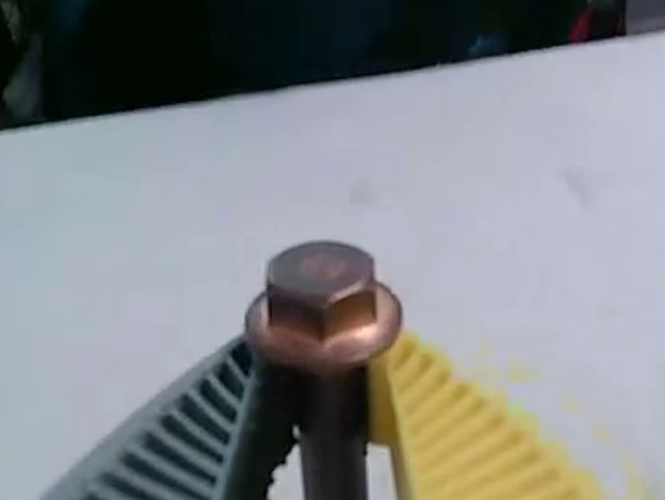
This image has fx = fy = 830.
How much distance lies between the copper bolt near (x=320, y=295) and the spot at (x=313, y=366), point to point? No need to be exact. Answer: 1cm
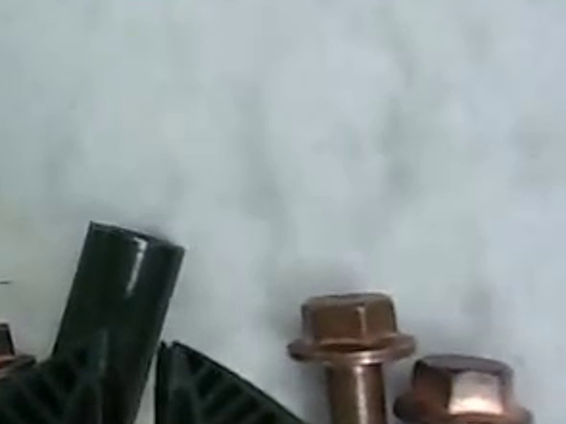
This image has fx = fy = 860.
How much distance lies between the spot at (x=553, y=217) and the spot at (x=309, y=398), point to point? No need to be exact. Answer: 5cm
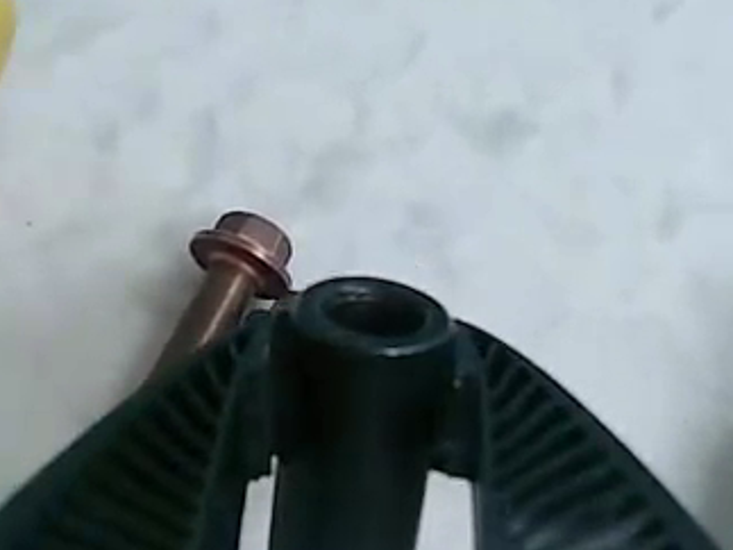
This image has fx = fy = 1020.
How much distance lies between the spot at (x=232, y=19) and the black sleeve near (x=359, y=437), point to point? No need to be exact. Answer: 13cm
